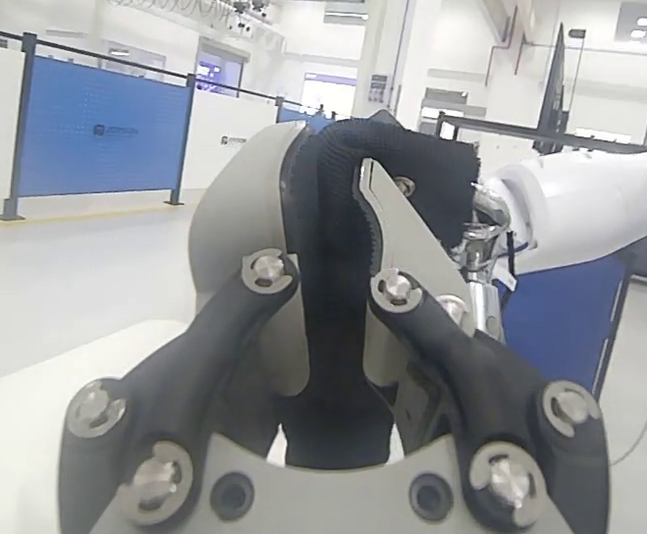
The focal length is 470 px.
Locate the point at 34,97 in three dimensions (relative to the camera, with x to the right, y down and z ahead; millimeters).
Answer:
(-1835, -1049, 2830)

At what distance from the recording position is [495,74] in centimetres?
620.7

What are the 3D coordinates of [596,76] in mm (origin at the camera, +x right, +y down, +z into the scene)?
(3619, -2467, 5686)

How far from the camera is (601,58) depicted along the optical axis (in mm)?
5610

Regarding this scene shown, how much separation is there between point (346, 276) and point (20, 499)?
385 mm

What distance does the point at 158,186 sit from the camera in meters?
3.92

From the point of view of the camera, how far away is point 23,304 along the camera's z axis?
83.51 inches

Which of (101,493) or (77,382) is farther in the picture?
(77,382)

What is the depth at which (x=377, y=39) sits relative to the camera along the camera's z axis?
11.444 ft

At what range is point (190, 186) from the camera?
4246 mm

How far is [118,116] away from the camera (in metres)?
3.34

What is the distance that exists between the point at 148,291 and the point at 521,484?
105.41 inches

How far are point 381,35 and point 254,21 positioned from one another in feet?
9.97

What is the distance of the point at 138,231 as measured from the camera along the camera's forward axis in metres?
3.51

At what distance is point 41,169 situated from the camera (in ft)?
10.10

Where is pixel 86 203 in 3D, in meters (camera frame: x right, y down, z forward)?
(-1.916, -0.503, 3.797)

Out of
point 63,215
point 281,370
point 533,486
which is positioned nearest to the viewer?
point 533,486

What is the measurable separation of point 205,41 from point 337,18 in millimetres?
1878

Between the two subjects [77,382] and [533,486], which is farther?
[77,382]

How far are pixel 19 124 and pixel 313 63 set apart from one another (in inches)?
151.66

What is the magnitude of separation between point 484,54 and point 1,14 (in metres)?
6.94

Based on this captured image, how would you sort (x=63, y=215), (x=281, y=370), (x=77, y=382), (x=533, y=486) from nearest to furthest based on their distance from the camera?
(x=533, y=486)
(x=281, y=370)
(x=77, y=382)
(x=63, y=215)
